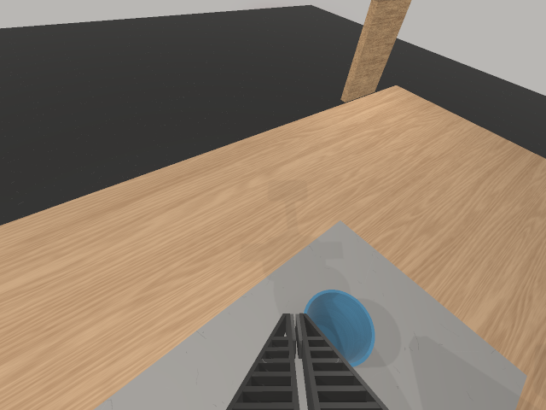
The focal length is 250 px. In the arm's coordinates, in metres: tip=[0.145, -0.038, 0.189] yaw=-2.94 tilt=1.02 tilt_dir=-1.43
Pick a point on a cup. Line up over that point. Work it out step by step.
Cup: at (343, 324)
Spot straight below the gripper: (263, 379)
Error right in the image ≈ 0.086 m
Error up in the image ≈ 0.049 m
Image right, in the arm's axes = (cos(yaw), sin(yaw)) = (cos(-2.94), sin(-2.94)) = (-0.980, -0.200)
Image up, in the arm's axes = (-sin(yaw), cos(yaw)) = (0.200, -0.980)
Move = error right × image right + error up × image up = 0.086 × (-0.980, -0.200) + 0.049 × (0.200, -0.980) = (-0.074, -0.065) m
Target = tip + move = (0.145, -0.038) + (-0.074, -0.065) = (0.071, -0.103) m
Length of the move = √((-0.074)² + (-0.065)²) = 0.098 m
Already lined up (within 0.02 m)? 0.098 ≥ 0.02, so no
